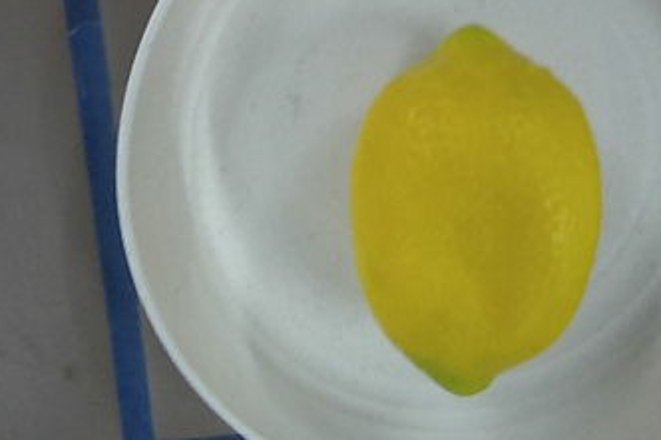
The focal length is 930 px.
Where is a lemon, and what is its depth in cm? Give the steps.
Position in the image: (476, 178)
Edges: (383, 90), (567, 326)
Size in the image = sqrt((567 - 383)^2 + (326 - 90)^2) = 299 px
Physical size: about 7.2 cm
Depth = focal length * physical size / size in the image = 930 * 7.2 / 299 = 22.4 cm
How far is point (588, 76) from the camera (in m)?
0.270
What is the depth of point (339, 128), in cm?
27.0
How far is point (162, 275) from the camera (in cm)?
25.8
